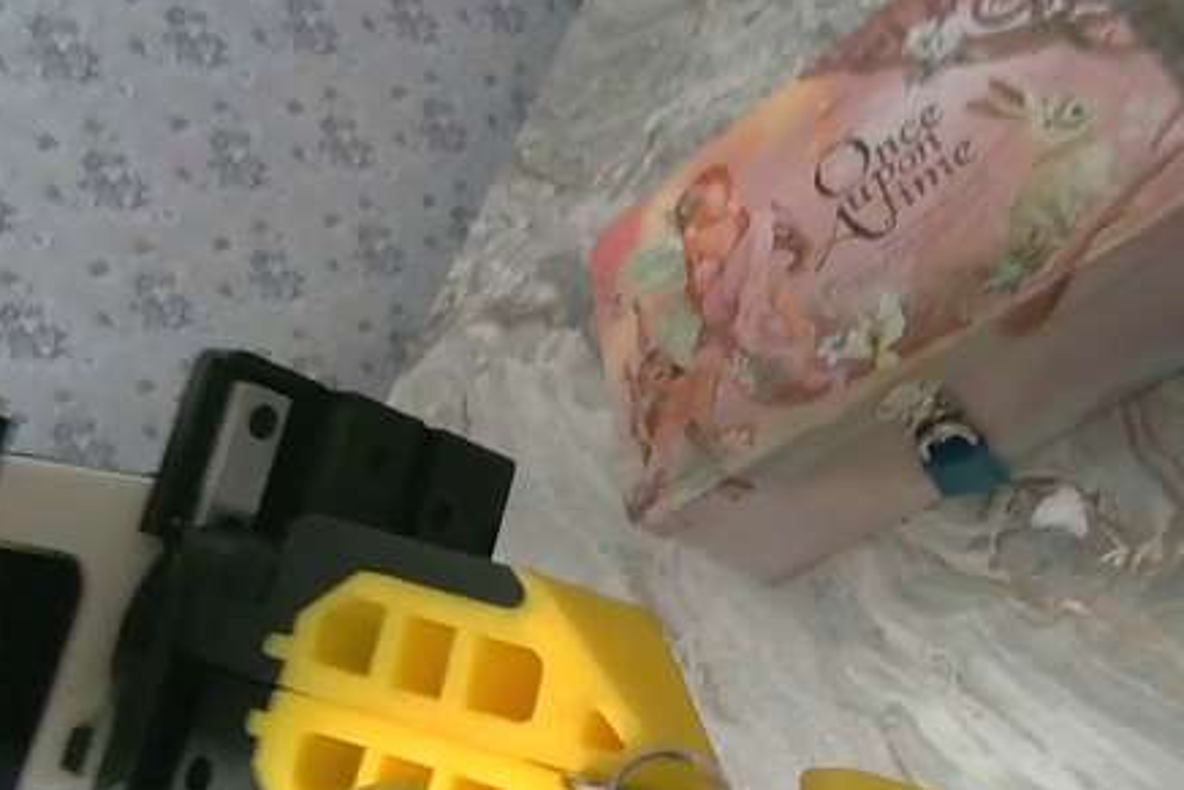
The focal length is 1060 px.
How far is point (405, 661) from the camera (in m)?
0.155
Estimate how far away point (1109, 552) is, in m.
0.377
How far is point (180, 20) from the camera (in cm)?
73.1
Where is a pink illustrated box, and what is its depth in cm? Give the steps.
Pixel: (981, 226)
Opposite edges: (628, 508), (1176, 85)
Apparent size = √((1176 - 628)² + (508 - 85)²) = 692 px
True size ≈ 24.3 cm
Depth = focal length · true size / apparent size = 1060 · 24.3 / 692 = 37.2 cm
